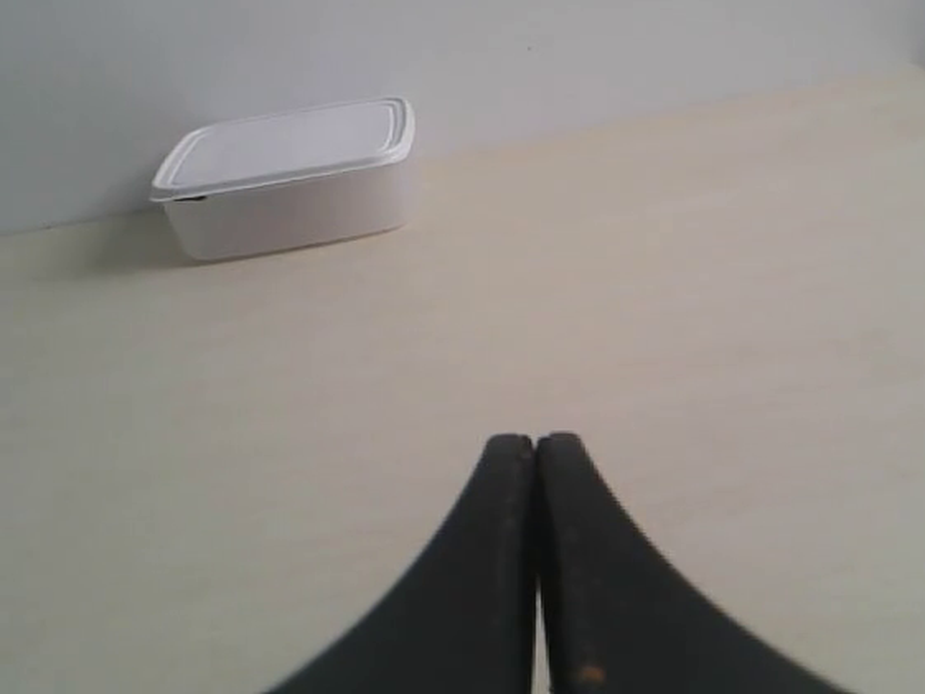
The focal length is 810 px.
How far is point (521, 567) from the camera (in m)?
0.09
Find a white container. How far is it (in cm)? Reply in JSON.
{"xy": [314, 175], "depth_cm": 58.6}
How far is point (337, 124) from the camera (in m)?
0.65
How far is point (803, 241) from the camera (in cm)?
52.5
